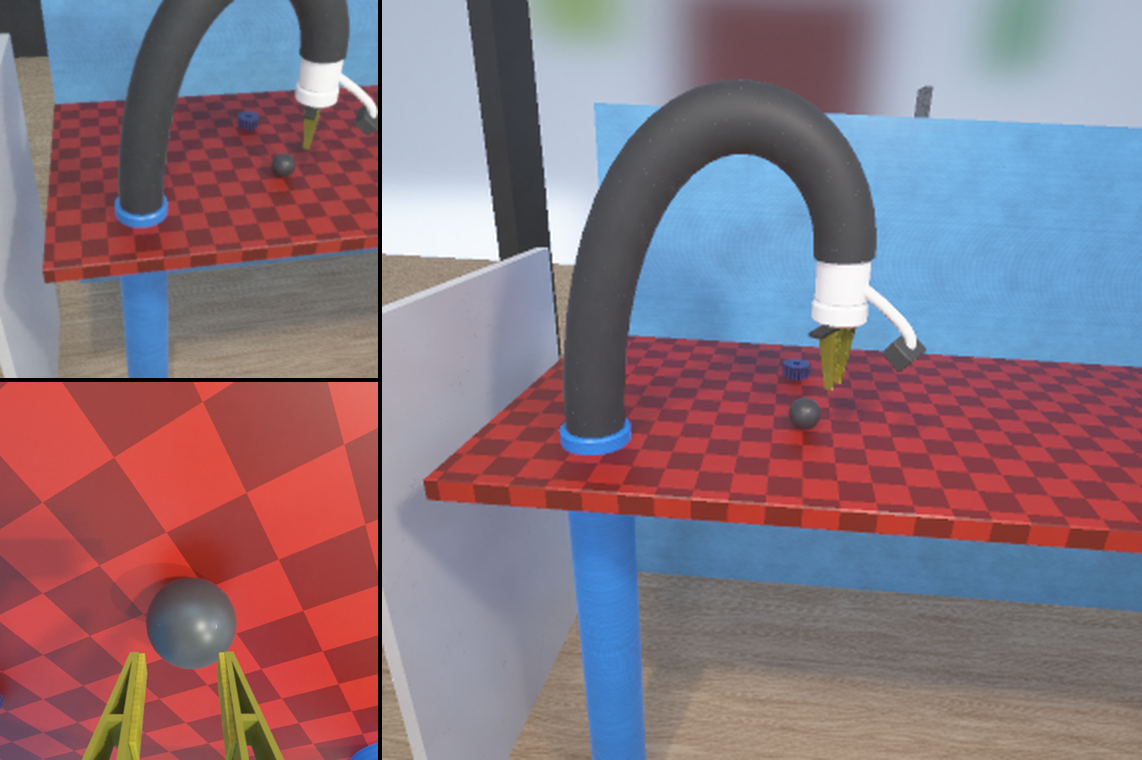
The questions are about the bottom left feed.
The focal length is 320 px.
Query: Is distance camera to the spot at pixel [231, 634] smaller than 0.1m?
Result: No
Query: Is distance camera to the ball @ [190, 623] smaller than 0.2m?
Result: Yes
Query: Is distance camera to the spot at pixel [377, 553] smaller than 0.08m?
Result: No
Query: Is distance camera to the spot at pixel [239, 486] smaller than 0.2m?
Result: Yes
